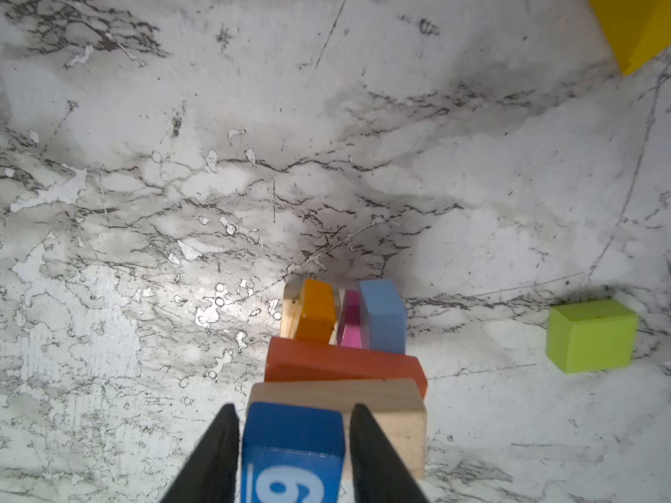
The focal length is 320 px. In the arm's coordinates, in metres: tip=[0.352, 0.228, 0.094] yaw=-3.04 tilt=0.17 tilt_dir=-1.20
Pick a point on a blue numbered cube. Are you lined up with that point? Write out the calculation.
Blue numbered cube: pixel (292, 461)
Going straight down, the gripper lands at: (291, 424)
Offset right in the picture ≈ 0.000 m
Offset up in the picture ≈ -0.006 m
Picture right, in the arm's axes = (cos(yaw), sin(yaw)) = (cos(-3.04), sin(-3.04)) = (-0.995, -0.101)
Picture up, in the arm's axes = (-sin(yaw), cos(yaw)) = (0.101, -0.995)
Move = offset right × picture right + offset up × picture up = 0.000 × (-0.995, -0.101) + (-0.006) × (0.101, -0.995) = (-0.001, 0.006) m
New position = tip + move = (0.352, 0.228) + (-0.001, 0.006) = (0.351, 0.234) m
Distance to move = √((-0.001)² + 0.006²) = 0.006 m
Lined up (within 0.02 m)? 0.006 < 0.02, so yes
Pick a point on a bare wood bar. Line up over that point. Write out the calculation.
Bare wood bar: pixel (390, 413)
Going straight down, the gripper lands at: (291, 424)
Offset right in the picture ≈ 0.032 m
Offset up in the picture ≈ -0.002 m
Picture right, in the arm's axes = (cos(yaw), sin(yaw)) = (cos(-3.04), sin(-3.04)) = (-0.995, -0.101)
Picture up, in the arm's axes = (-sin(yaw), cos(yaw)) = (0.101, -0.995)
Move = offset right × picture right + offset up × picture up = 0.032 × (-0.995, -0.101) + (-0.002) × (0.101, -0.995) = (-0.032, -0.001) m
New position = tip + move = (0.352, 0.228) + (-0.032, -0.001) = (0.320, 0.227) m
Distance to move = √((-0.032)² + (-0.001)²) = 0.032 m
Already lined up (within 0.02 m)? 0.032 ≥ 0.02, so no
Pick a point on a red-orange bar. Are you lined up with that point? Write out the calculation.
Red-orange bar: pixel (345, 363)
Going straight down, the gripper lands at: (291, 424)
Offset right in the picture ≈ 0.019 m
Offset up in the picture ≈ 0.000 m
Picture right, in the arm's axes = (cos(yaw), sin(yaw)) = (cos(-3.04), sin(-3.04)) = (-0.995, -0.101)
Picture up, in the arm's axes = (-sin(yaw), cos(yaw)) = (0.101, -0.995)
Move = offset right × picture right + offset up × picture up = 0.019 × (-0.995, -0.101) + 0.000 × (0.101, -0.995) = (-0.019, -0.002) m
New position = tip + move = (0.352, 0.228) + (-0.019, -0.002) = (0.333, 0.226) m
Distance to move = √((-0.019)² + (-0.002)²) = 0.019 m
Lined up (within 0.02 m)? 0.019 < 0.02, so yes
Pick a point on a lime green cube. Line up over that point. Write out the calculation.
Lime green cube: pixel (589, 336)
Going straight down, the gripper lands at: (291, 424)
Offset right in the picture ≈ 0.143 m
Offset up in the picture ≈ -0.011 m, after correcting for the viewing angle (in raw pixels, the point is above the landing spot)
Picture right, in the arm's axes = (cos(yaw), sin(yaw)) = (cos(-3.04), sin(-3.04)) = (-0.995, -0.101)
Picture up, in the arm's axes = (-sin(yaw), cos(yaw)) = (0.101, -0.995)
Move = offset right × picture right + offset up × picture up = 0.143 × (-0.995, -0.101) + (-0.011) × (0.101, -0.995) = (-0.143, -0.003) m
New position = tip + move = (0.352, 0.228) + (-0.143, -0.003) = (0.209, 0.225) m
Distance to move = √((-0.143)² + (-0.003)²) = 0.143 m
Already lined up (within 0.02 m)? 0.143 ≥ 0.02, so no
